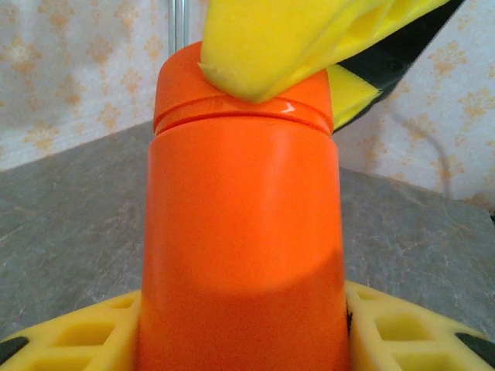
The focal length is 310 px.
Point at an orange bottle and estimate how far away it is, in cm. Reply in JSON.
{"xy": [243, 276], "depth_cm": 5.8}
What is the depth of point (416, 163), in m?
0.601
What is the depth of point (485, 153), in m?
0.544
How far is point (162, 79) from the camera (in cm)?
7.4
